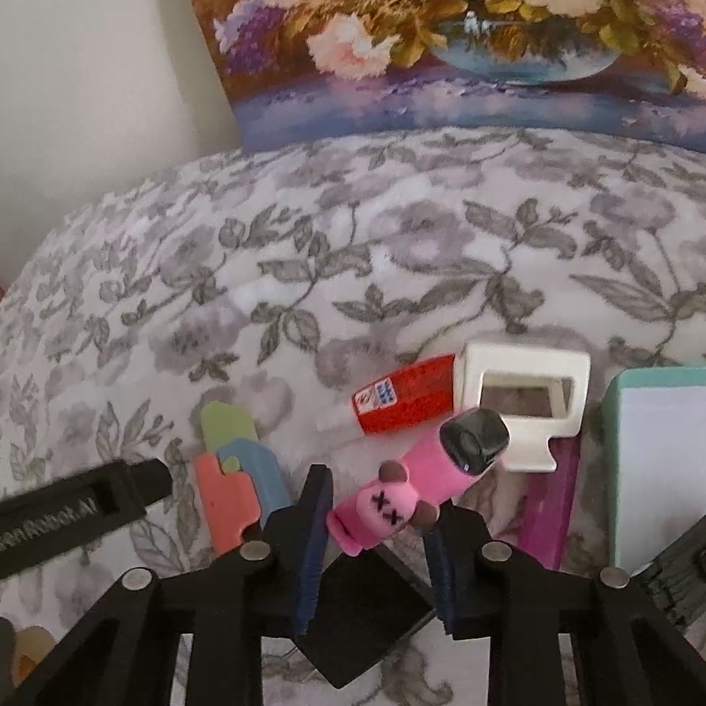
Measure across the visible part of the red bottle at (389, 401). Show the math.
Physical size ≈ 2.4 cm
Edges: (382, 378), (399, 429)
Size in the image = √((399 − 382)² + (429 − 378)²) = 54 px
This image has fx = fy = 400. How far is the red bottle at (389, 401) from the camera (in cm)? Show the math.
Depth = focal length × physical size ÷ size in the image = 400 × 2.4 ÷ 54 = 17.8 cm
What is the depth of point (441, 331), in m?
0.20
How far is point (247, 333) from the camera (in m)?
0.24
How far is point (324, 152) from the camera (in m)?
0.34
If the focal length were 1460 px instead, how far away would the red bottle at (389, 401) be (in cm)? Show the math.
Depth = focal length × physical size ÷ size in the image = 1460 × 2.4 ÷ 54 = 64.9 cm
